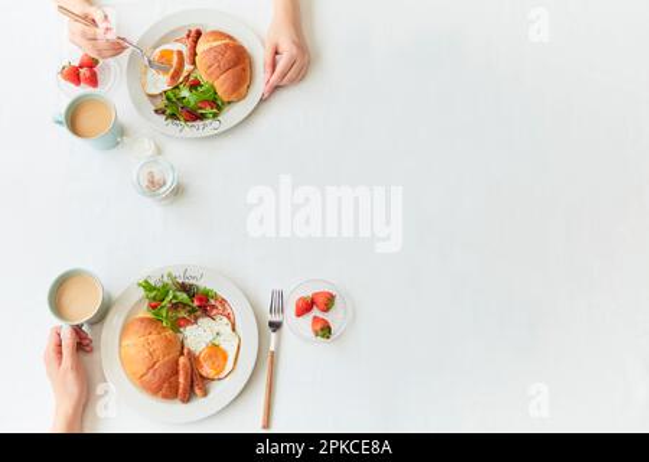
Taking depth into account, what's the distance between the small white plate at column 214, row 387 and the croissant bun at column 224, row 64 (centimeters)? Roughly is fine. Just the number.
50

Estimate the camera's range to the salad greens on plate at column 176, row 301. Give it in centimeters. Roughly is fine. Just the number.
134

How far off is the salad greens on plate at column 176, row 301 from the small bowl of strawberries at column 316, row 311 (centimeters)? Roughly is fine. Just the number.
21

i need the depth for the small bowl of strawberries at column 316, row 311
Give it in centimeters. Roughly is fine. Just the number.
136

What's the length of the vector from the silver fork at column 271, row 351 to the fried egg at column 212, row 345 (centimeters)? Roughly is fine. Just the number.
9

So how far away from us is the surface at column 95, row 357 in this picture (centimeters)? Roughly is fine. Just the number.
134

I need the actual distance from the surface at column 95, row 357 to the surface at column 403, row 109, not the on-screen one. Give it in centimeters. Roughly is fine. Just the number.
62

